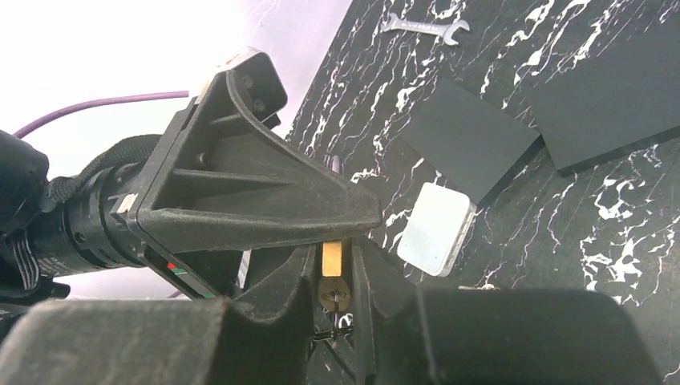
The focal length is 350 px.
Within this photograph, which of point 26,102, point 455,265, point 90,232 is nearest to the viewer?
point 90,232

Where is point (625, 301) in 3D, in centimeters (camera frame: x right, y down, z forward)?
(25.2, 9.4, 30.3)

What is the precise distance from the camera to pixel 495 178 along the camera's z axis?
38.7 cm

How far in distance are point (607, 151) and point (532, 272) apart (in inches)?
5.35

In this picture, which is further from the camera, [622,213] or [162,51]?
[162,51]

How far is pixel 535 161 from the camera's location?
38.5 cm

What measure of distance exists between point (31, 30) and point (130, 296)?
1.819 feet

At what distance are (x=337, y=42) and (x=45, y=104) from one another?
52.0 cm

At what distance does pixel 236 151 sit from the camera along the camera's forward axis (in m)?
0.15

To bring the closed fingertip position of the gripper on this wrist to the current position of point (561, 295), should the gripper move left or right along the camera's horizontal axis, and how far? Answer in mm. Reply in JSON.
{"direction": "right", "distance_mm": 30}

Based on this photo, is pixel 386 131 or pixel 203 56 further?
pixel 203 56

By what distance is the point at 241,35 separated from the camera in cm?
67.7

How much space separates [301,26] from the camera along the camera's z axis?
734 millimetres

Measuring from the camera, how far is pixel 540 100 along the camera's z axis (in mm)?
373

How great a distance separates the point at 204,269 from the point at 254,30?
2.162 ft

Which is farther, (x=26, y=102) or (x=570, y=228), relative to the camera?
(x=26, y=102)

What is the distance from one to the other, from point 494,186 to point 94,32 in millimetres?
641

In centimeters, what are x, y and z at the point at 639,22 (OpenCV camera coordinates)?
(30.2, -17.5, 34.8)

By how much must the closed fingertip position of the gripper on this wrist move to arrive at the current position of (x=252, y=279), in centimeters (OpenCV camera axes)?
(-3.6, 2.4, 2.3)

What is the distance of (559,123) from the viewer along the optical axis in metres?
0.35

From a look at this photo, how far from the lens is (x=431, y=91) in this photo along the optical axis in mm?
510

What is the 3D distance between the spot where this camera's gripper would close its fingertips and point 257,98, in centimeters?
12.3

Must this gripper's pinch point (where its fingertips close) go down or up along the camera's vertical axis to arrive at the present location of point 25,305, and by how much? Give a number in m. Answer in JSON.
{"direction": "down", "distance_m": 0.044}

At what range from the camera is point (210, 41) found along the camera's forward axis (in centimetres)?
65.1

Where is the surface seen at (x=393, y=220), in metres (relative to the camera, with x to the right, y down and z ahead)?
(0.076, 0.035, 0.501)

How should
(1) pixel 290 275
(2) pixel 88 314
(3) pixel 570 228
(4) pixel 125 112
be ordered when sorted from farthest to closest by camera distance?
1. (4) pixel 125 112
2. (3) pixel 570 228
3. (1) pixel 290 275
4. (2) pixel 88 314

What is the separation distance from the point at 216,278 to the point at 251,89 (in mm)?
126
